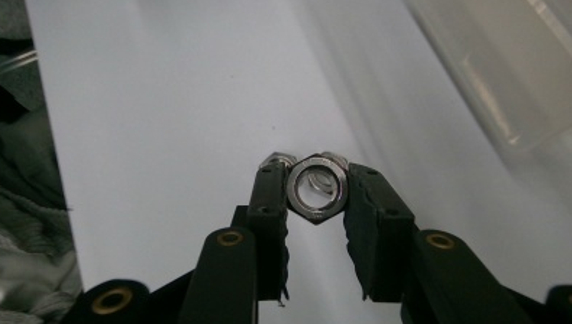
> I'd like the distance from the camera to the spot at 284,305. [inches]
5.9 inches
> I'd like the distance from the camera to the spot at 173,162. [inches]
7.3 inches
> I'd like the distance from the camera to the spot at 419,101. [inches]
6.9 inches
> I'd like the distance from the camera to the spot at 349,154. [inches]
6.8 inches
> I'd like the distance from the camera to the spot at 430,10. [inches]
7.5 inches
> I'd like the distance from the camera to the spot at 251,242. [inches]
2.7 inches
